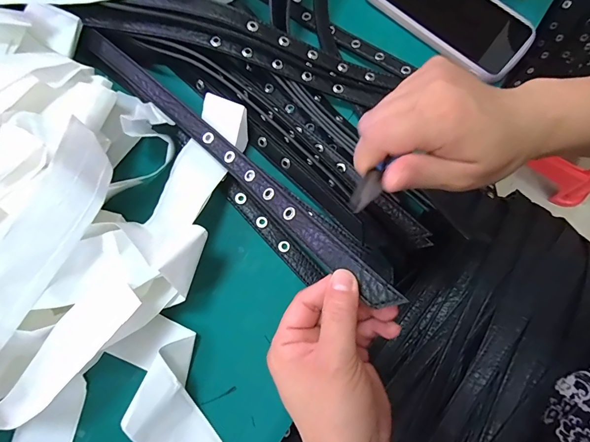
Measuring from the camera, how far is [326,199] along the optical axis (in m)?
0.320

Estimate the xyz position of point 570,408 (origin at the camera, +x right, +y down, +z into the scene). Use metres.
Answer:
(0.177, 0.120, 0.232)

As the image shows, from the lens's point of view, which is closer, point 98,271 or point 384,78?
point 98,271

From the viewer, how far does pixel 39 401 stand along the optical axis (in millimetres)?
237

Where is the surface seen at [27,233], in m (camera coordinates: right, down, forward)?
(-0.169, 0.008, 0.229)

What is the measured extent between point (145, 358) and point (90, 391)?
49 mm

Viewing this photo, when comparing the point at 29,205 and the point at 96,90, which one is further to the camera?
the point at 96,90

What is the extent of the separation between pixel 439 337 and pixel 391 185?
0.238 metres

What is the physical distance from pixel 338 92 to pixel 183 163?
0.523 feet

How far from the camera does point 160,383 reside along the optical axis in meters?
0.260

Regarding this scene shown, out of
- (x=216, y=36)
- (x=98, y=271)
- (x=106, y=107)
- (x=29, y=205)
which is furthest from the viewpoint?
(x=216, y=36)

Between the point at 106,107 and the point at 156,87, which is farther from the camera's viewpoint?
the point at 156,87

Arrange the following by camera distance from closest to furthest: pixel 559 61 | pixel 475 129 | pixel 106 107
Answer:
1. pixel 475 129
2. pixel 106 107
3. pixel 559 61

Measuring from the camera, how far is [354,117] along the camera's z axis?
35.3cm

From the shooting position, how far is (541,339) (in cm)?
32.8

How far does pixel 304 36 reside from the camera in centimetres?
38.4

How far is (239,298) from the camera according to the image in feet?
1.037

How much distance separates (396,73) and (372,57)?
0.029 meters

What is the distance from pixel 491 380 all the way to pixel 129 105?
1.392 feet

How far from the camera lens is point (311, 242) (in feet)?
0.777

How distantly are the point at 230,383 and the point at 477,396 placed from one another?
8.51 inches

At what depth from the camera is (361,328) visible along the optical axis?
0.242m

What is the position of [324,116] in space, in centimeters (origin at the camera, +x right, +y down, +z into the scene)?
(2.8, -9.7, 33.8)
